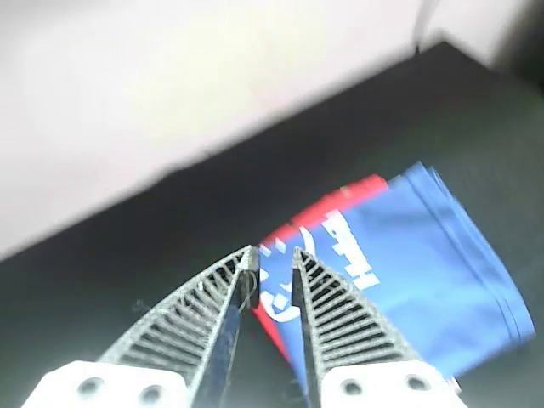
<question>Let me know the depth of the folded blue printed shirt at (409, 263).</question>
<answer>31.7 centimetres</answer>
<question>I'm trying to figure out if the point at (498, 53) or the point at (106, 281) is closer to the camera. Which?</question>
<answer>the point at (106, 281)</answer>
<question>Distance from camera to the point at (205, 286): does it exceed 24 centimetres?</question>
<answer>no</answer>
<question>Farther one, the point at (170, 137) or the point at (48, 99)?</question>
<answer>the point at (170, 137)</answer>
<question>If you stretched a string from the point at (205, 286) straight to the folded blue printed shirt at (409, 263), how long would it be?</question>
<answer>24.9 centimetres</answer>
<question>which of the point at (221, 86) and the point at (65, 59) does the camera see from farther away</question>
<answer>the point at (221, 86)</answer>
<question>Say how far the point at (48, 99) is from the point at (170, 137).</question>
<answer>12.5 centimetres</answer>
<question>How far is the point at (498, 53) located from the point at (106, 281)?</question>
<answer>63.4 centimetres</answer>
